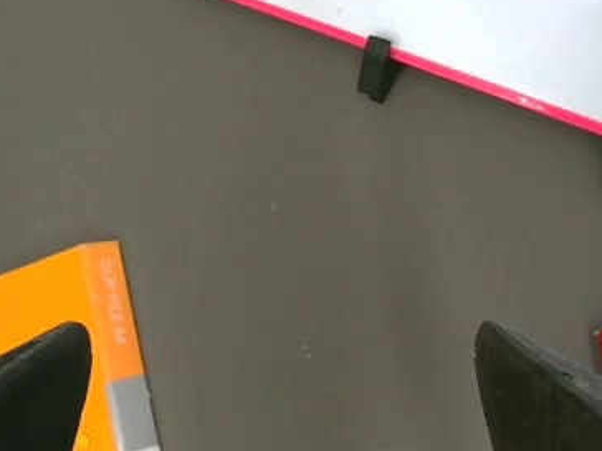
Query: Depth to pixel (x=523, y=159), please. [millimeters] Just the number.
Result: 344
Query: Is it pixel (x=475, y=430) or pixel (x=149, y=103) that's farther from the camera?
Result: pixel (x=149, y=103)
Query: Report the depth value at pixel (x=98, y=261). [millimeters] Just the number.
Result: 393
